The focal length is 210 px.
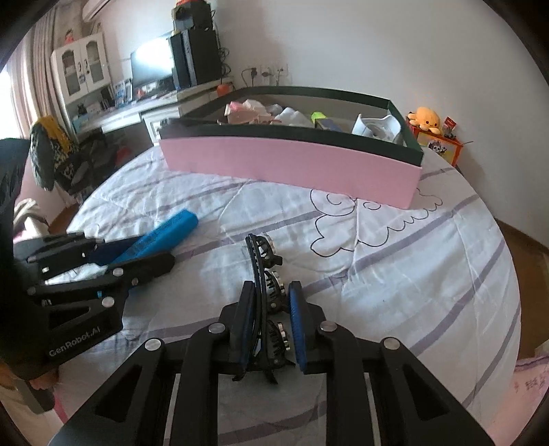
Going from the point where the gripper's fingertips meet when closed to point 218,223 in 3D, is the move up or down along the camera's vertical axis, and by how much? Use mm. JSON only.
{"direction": "up", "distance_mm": 46}

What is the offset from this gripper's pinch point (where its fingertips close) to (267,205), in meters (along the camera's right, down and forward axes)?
(-0.003, -0.061, 0.046)

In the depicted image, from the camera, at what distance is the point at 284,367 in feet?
0.299

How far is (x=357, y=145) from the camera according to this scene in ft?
0.473

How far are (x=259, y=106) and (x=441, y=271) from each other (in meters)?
0.255

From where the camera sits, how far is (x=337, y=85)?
0.926m

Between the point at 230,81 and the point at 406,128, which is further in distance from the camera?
the point at 230,81

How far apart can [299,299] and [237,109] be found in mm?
222

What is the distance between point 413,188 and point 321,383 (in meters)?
0.160

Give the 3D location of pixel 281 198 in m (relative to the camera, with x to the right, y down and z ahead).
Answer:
(0.010, -0.031, 0.181)

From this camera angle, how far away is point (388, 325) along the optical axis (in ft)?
0.321

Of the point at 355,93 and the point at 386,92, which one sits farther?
the point at 386,92

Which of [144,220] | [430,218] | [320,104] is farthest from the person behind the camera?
[320,104]

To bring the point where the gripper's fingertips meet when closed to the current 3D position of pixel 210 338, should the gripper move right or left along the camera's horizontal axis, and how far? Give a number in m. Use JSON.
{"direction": "left", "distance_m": 0.023}

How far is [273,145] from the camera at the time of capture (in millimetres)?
171

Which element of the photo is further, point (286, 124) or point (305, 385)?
point (286, 124)

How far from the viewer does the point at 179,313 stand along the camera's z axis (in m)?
0.115

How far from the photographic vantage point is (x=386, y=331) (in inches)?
3.76

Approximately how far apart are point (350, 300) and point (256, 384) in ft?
0.230

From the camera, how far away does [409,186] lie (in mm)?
146

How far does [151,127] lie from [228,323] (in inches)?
47.85

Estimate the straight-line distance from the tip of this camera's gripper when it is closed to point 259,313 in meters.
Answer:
0.028

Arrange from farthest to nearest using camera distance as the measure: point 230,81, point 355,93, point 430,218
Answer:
point 230,81
point 355,93
point 430,218

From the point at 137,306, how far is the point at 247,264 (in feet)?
0.271

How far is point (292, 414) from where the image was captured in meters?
0.073

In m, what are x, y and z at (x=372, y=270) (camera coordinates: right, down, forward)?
(0.066, 0.023, 0.124)

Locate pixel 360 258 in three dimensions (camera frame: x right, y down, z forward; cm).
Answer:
(6.0, 1.6, 13.2)
